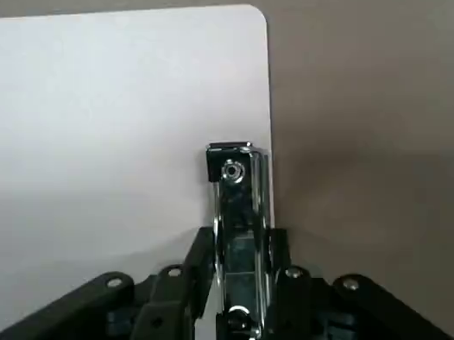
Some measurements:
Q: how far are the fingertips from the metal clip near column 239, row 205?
2.6 cm.
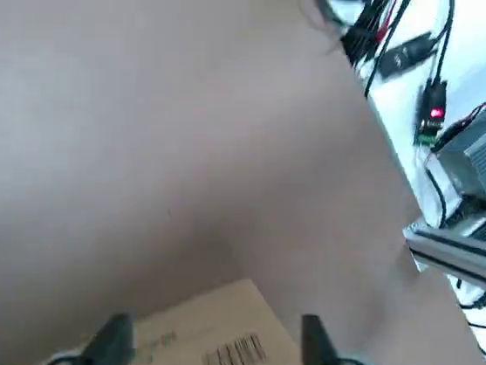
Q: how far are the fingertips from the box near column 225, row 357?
16.6 cm.
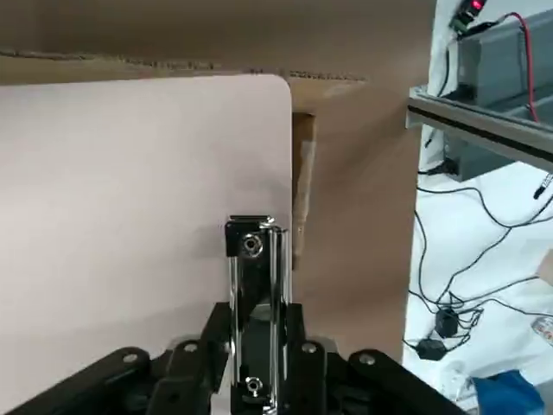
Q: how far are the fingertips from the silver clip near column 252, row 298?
1.8 cm.
